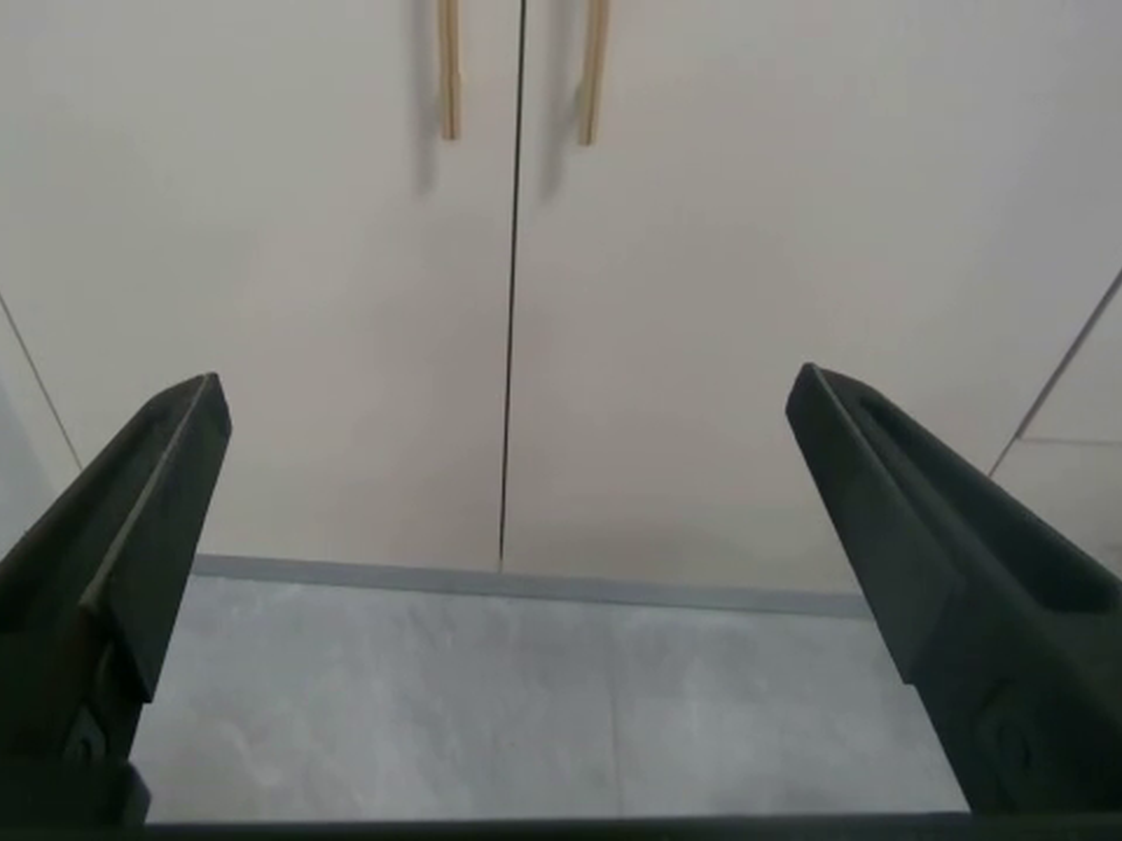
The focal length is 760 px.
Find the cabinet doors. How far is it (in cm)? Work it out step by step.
Pixel: (760, 279)
Opposite edges: (520, 295), (1099, 295)
Apparent size = 1099 - 520 = 579 px
Physical size: about 36.4 cm
Distance from the camera = focal length * physical size / apparent size = 760 * 36.4 / 579 = 47.8 cm
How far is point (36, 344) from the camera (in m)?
0.568
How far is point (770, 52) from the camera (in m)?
0.390
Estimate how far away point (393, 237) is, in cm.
48.1
